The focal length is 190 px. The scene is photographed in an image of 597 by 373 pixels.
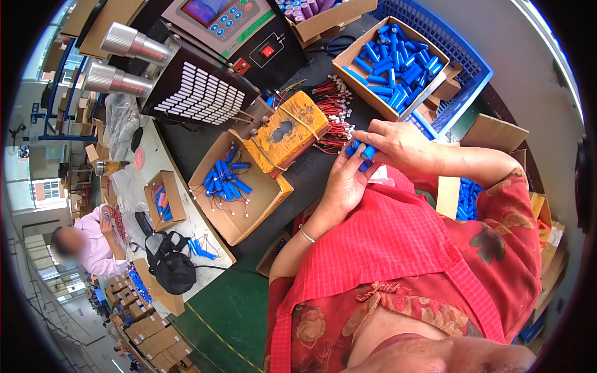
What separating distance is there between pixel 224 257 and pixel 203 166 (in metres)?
0.25

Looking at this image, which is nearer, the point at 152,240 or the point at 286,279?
the point at 286,279

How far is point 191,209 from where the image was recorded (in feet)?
1.62

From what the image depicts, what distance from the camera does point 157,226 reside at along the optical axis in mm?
494

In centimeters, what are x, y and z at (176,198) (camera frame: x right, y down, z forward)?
(-36.5, 3.8, 49.2)

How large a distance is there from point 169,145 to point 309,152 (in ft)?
1.63

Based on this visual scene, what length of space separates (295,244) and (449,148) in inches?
12.43

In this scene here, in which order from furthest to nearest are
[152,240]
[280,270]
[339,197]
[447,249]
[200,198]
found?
[152,240]
[200,198]
[280,270]
[339,197]
[447,249]

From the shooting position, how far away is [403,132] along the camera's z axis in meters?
0.25

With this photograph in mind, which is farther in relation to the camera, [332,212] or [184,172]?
[184,172]

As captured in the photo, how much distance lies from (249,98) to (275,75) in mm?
271

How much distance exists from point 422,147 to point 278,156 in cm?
23.8

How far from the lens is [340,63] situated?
336 mm

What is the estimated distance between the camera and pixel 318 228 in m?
0.32

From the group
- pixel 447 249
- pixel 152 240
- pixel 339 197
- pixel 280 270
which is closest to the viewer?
pixel 447 249

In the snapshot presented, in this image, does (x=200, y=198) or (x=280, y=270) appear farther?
(x=200, y=198)

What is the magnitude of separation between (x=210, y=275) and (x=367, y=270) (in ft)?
1.58

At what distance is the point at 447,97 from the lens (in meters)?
0.90

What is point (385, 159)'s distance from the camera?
0.902ft

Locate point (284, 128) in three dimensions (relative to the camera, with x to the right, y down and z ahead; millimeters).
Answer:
(-24, -101, 330)

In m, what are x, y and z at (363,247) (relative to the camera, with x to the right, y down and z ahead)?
(0.082, 0.080, 0.227)

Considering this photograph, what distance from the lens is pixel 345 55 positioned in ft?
1.08

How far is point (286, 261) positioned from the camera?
34.9 cm
